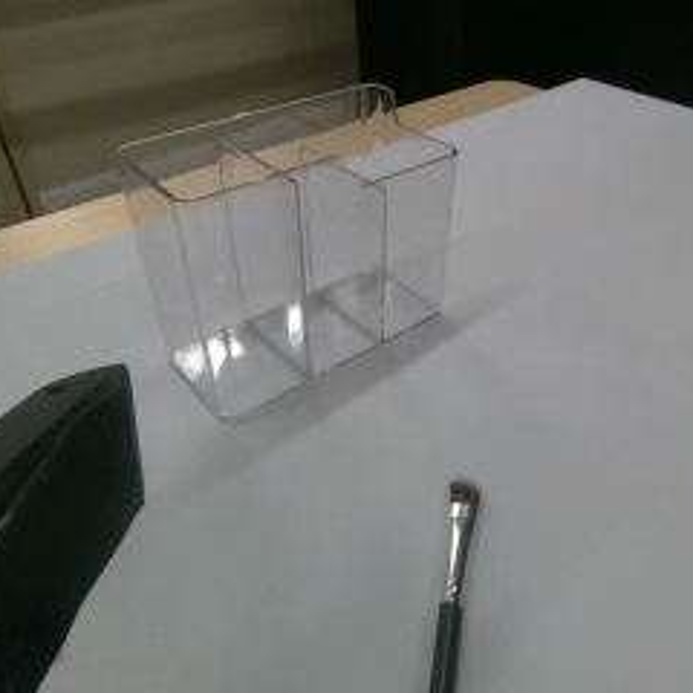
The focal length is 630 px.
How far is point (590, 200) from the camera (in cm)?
41.7
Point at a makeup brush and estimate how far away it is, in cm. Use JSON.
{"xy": [463, 492], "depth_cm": 23.1}
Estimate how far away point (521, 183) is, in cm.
43.8
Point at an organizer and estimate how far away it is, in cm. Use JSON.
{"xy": [290, 197], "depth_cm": 21.8}
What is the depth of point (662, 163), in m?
0.465
